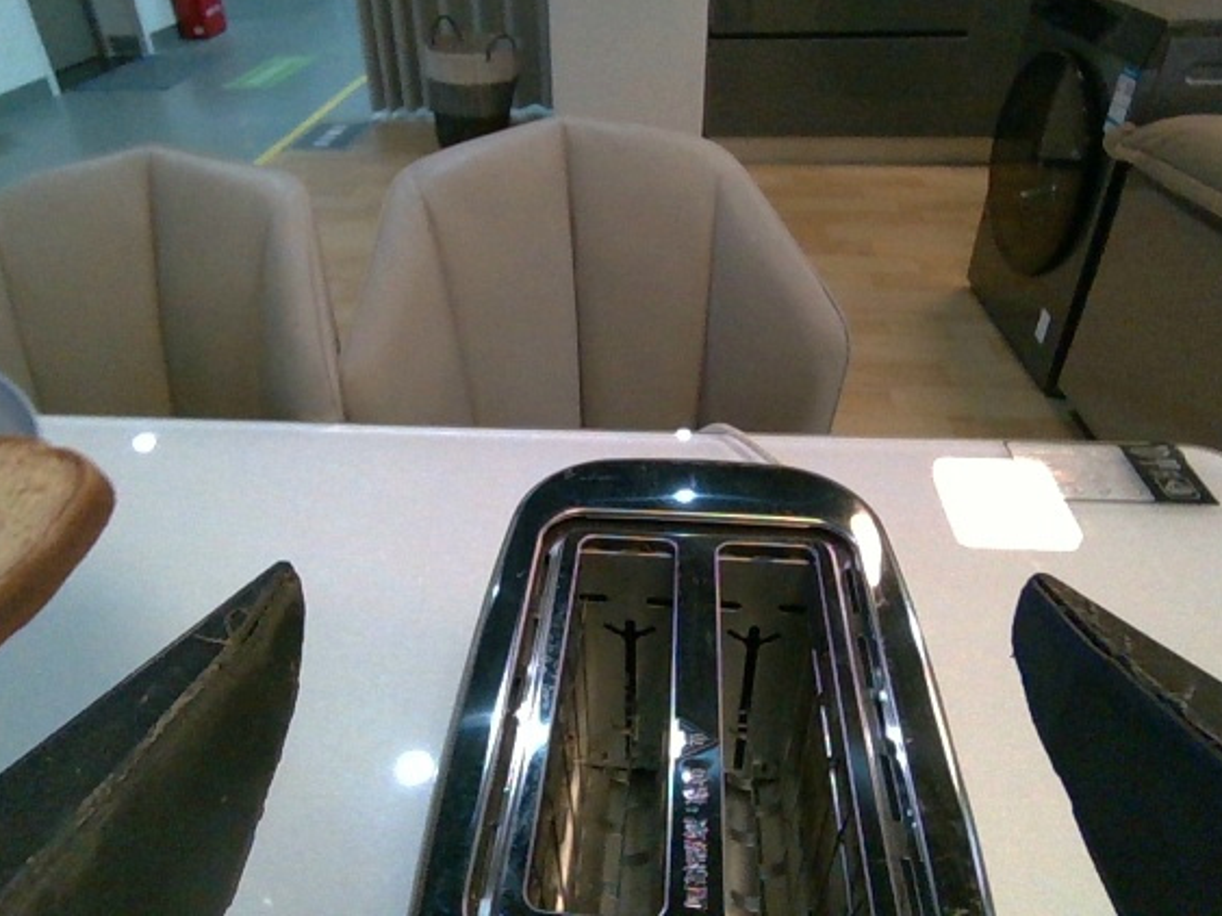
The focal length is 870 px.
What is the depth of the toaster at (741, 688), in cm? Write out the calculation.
Real size ≈ 15.1 cm
Edges: (461, 688), (934, 688)
Apparent size = 934 - 461 = 473 px
Distance = focal length · real size / apparent size = 870 · 15.1 / 473 = 27.8 cm
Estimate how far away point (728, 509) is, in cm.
34.6
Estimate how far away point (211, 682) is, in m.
0.078
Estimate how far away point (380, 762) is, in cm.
47.0
